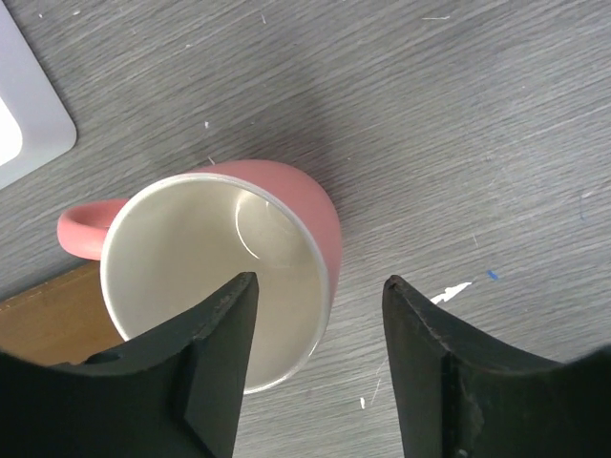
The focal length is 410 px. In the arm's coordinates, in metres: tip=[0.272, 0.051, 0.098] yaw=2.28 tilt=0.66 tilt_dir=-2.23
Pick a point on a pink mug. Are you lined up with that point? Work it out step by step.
Pink mug: pixel (236, 217)
Going straight down, the gripper lands at: (344, 230)
Gap right in the image ≈ -0.057 m
Gap up in the image ≈ 0.009 m
Image right, in the arm's axes = (cos(yaw), sin(yaw)) = (cos(2.28), sin(2.28)) = (-0.651, 0.759)
Image up, in the arm's axes = (-sin(yaw), cos(yaw)) = (-0.759, -0.651)
Move = gap right × image right + gap up × image up = -0.057 × (-0.651, 0.759) + 0.009 × (-0.759, -0.651) = (0.030, -0.049) m
New position = tip + move = (0.272, 0.051) + (0.030, -0.049) = (0.302, 0.002) m
Distance to move = √(0.030² + (-0.049)²) = 0.057 m
Lined up (within 0.02 m)? 0.057 ≥ 0.02, so no
